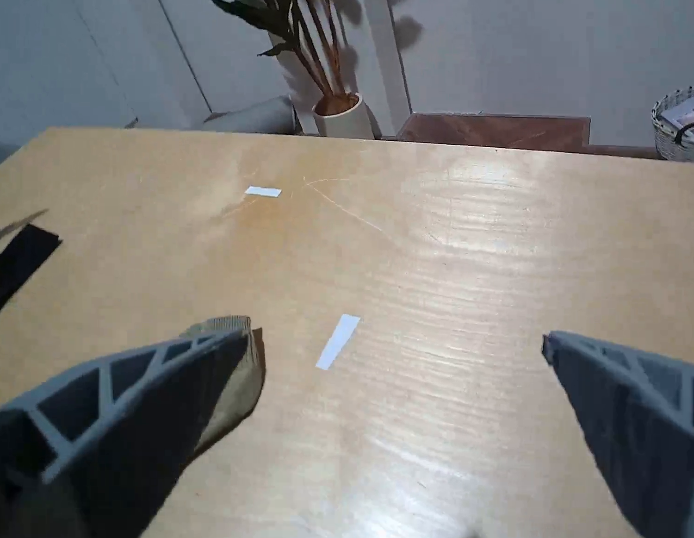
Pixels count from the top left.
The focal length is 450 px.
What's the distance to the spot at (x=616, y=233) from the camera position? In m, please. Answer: 0.31 metres.
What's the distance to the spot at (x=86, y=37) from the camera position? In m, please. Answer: 2.27 metres.
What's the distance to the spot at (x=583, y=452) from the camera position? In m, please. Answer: 0.22 metres.
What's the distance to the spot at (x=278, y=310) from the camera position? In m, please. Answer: 0.36 metres.
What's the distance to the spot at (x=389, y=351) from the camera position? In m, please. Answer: 0.30 metres.
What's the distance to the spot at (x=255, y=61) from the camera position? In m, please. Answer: 2.20 metres.
